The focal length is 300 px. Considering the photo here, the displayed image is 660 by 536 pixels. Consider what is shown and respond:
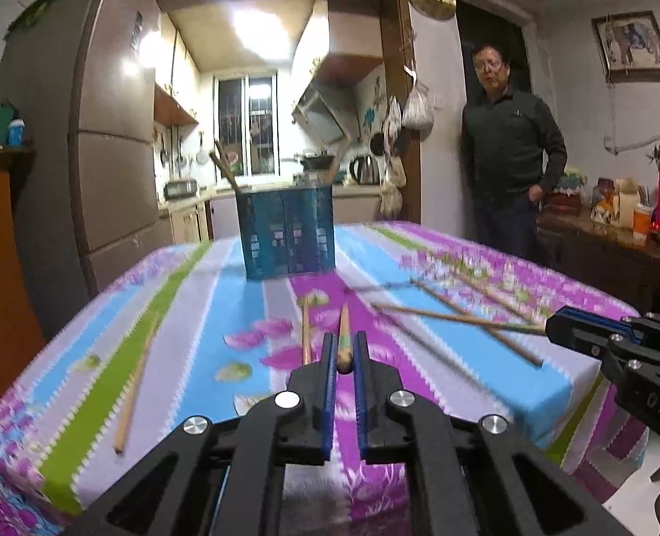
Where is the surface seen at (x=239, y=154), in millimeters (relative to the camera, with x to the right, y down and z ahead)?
(-1117, -1390, 3337)

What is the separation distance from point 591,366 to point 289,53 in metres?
3.58

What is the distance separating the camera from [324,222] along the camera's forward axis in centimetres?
45.5

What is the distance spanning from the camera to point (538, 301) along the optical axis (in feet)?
1.01

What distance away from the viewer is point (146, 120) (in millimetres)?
948

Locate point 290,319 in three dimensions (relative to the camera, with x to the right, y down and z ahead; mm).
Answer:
(-44, 57, 325)

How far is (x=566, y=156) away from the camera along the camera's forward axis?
1.01m

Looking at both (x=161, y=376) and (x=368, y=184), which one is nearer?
(x=161, y=376)

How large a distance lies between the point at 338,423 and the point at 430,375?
0.09 meters

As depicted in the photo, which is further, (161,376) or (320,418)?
(161,376)

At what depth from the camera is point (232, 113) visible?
314.1cm

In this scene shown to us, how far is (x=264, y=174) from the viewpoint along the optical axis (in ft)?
11.46

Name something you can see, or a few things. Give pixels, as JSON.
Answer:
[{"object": "wooden chopstick", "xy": [344, 334]}]

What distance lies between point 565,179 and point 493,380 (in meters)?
2.12

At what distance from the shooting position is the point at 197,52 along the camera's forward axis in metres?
2.19

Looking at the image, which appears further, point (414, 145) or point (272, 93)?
point (272, 93)

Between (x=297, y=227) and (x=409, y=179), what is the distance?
1284 millimetres

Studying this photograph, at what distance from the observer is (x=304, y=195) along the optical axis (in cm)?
43.0
